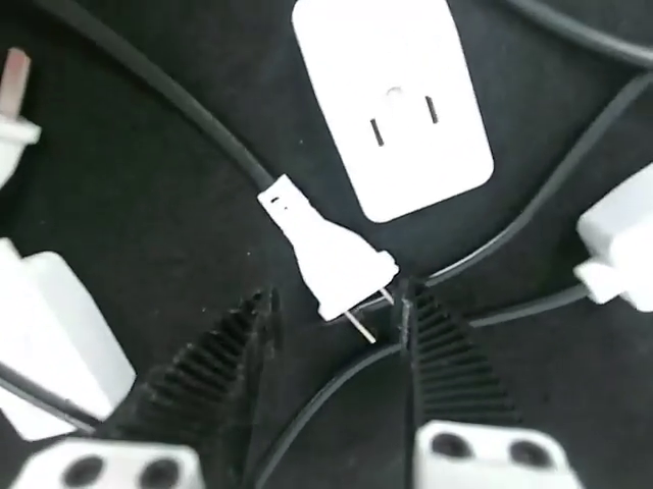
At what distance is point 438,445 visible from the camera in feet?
0.249

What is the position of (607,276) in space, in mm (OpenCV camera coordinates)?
(76, 10, 123)

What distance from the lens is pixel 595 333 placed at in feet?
0.494

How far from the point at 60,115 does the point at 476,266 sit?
4.81 inches

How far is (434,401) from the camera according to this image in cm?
8.8

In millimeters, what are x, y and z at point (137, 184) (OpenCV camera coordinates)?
(-50, -14, 127)

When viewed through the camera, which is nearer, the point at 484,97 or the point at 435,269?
the point at 484,97

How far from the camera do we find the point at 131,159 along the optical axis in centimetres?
12.4

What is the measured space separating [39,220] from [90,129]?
0.032m

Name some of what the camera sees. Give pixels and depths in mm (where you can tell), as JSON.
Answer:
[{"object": "white rectangular plastic outlet socket", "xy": [393, 103], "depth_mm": 102}, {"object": "black cord", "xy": [216, 128]}]

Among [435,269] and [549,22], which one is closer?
[549,22]

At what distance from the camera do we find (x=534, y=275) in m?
0.141

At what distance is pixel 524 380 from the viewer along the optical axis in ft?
0.517

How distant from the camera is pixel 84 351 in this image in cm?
13.5

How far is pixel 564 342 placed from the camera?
152mm

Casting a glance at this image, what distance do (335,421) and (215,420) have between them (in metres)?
0.088

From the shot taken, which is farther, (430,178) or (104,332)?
(104,332)

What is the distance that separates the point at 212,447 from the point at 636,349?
0.144m
